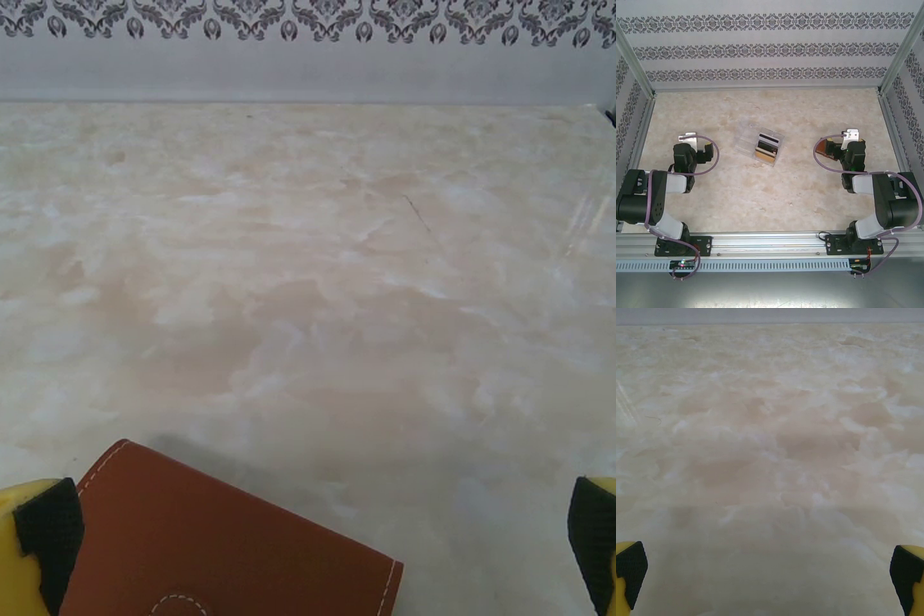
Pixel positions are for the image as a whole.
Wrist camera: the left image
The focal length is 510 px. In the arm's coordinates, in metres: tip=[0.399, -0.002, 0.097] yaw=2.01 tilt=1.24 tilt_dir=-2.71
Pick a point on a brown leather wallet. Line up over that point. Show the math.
Brown leather wallet: pixel (222, 539)
Spot straight below the gripper: (322, 612)
Offset right in the image ≈ -0.030 m
Offset up in the image ≈ 0.020 m
Image right, in the arm's axes = (cos(yaw), sin(yaw)) = (cos(2.01), sin(2.01)) = (-0.425, 0.905)
Image up, in the arm's axes = (-sin(yaw), cos(yaw)) = (-0.905, -0.425)
Move = offset right * image right + offset up * image up = -0.030 * (-0.425, 0.905) + 0.020 * (-0.905, -0.425) = (-0.005, -0.036) m
Goal = tip + move = (0.399, -0.002) + (-0.005, -0.036) = (0.394, -0.038) m
Length of the move = sqrt((-0.005)^2 + (-0.036)^2) = 0.036 m
Already lined up (within 0.02 m)? 0.036 >= 0.02, so no
